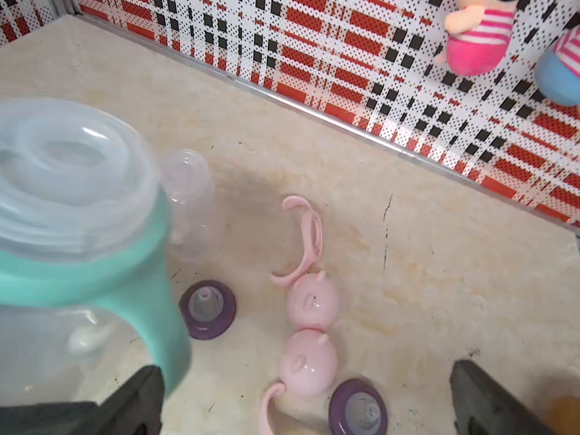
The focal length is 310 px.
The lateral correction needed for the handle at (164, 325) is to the left.
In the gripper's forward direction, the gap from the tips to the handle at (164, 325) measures 0.7 in.
